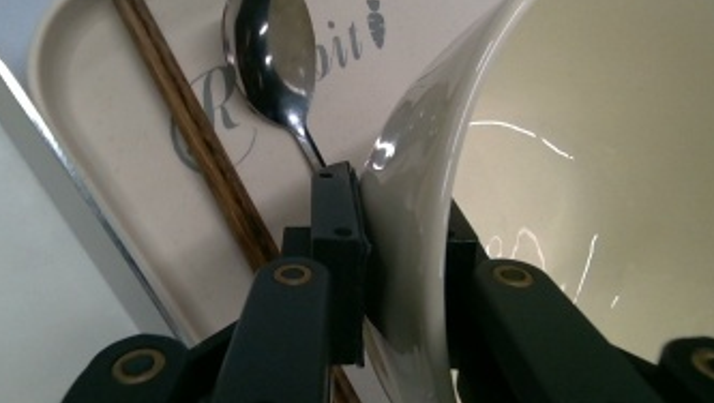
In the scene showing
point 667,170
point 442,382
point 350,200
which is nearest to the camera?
point 442,382

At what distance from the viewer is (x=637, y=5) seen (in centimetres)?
9.0

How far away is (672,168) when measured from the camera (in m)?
0.12

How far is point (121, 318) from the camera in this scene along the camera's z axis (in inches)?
5.43

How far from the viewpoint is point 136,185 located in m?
0.14

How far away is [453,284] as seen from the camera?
7.3cm

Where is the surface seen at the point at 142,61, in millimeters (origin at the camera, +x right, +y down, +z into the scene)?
(-67, -44, 141)

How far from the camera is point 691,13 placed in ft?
0.29

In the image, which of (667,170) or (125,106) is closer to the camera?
(667,170)

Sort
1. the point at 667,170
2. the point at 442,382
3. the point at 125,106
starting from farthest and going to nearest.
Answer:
the point at 125,106 > the point at 667,170 > the point at 442,382

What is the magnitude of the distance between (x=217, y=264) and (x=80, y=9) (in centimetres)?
8.7

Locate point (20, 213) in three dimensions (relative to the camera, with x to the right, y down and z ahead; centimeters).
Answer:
(-9.5, 0.3, 12.5)

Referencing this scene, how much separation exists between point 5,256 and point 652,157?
174 mm

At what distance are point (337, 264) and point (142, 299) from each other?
9.2 cm

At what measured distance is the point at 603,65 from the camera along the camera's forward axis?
10.8 centimetres

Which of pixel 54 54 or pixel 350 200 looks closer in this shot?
pixel 350 200

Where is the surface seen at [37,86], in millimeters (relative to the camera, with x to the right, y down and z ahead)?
(-86, -31, 118)

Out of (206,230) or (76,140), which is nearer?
(76,140)

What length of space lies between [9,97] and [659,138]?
0.551 feet

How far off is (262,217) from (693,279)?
12.4cm

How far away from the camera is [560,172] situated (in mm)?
137

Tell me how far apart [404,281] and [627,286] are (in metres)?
0.09

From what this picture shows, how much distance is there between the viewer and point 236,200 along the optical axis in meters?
0.15
